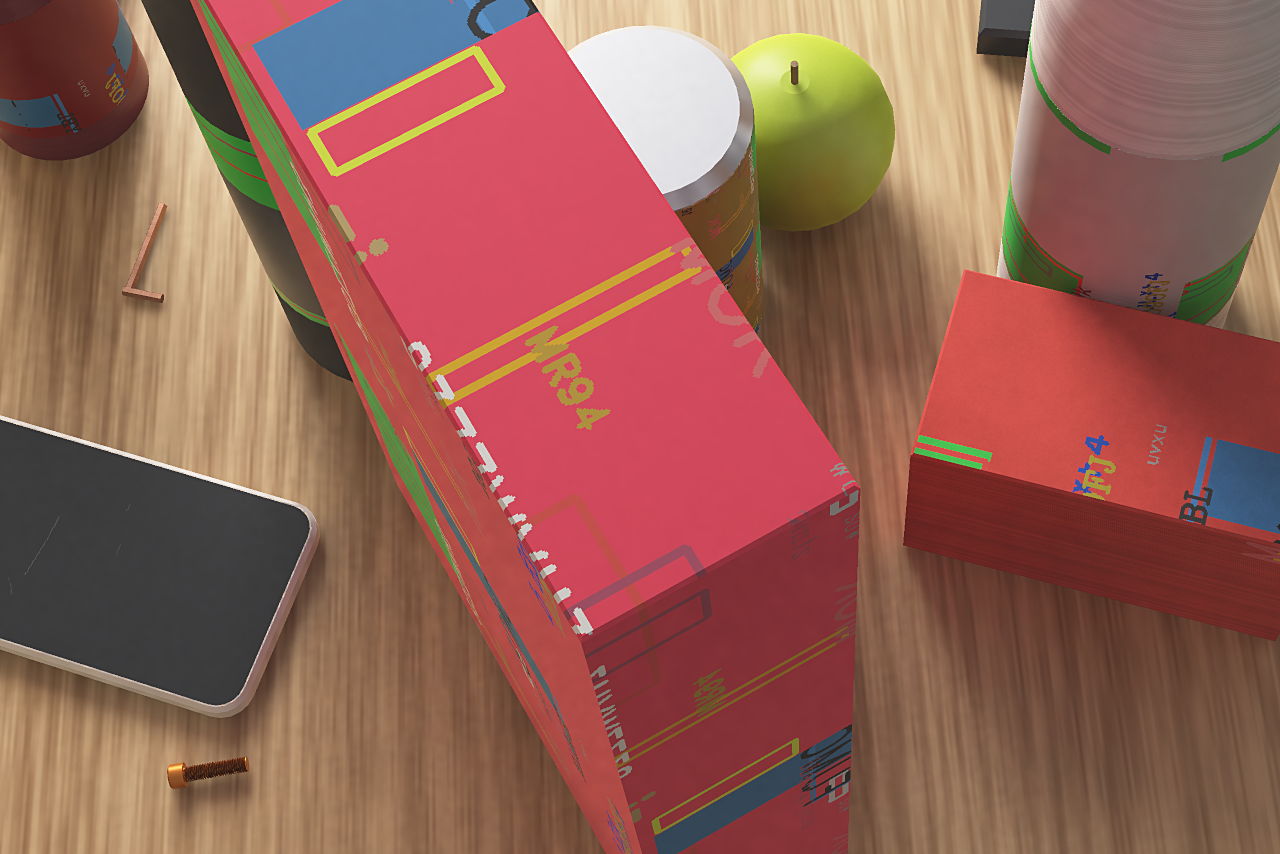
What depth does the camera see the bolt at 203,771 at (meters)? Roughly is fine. 0.70 m
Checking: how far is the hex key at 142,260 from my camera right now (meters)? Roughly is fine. 0.78 m
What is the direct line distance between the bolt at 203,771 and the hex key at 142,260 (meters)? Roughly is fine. 0.19 m
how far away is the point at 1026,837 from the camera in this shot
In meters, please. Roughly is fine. 0.67 m
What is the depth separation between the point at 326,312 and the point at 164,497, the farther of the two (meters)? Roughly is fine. 0.12 m
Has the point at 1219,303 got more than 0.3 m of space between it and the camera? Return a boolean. true
